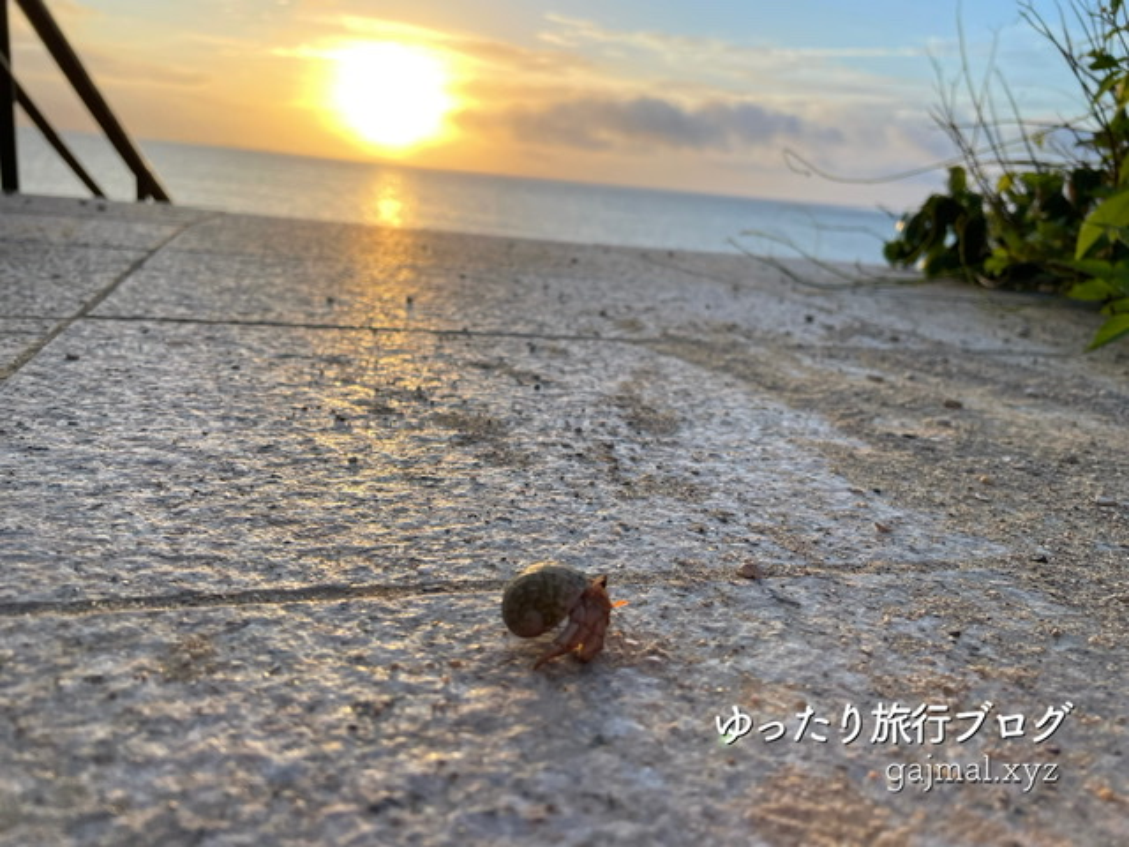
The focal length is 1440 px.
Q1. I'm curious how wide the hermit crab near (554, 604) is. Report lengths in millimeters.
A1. 20mm

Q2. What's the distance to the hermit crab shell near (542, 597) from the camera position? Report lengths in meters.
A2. 0.273m

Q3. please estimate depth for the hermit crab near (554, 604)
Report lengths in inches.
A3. 10.7in

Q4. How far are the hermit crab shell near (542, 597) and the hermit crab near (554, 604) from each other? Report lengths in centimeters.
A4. 0.3cm

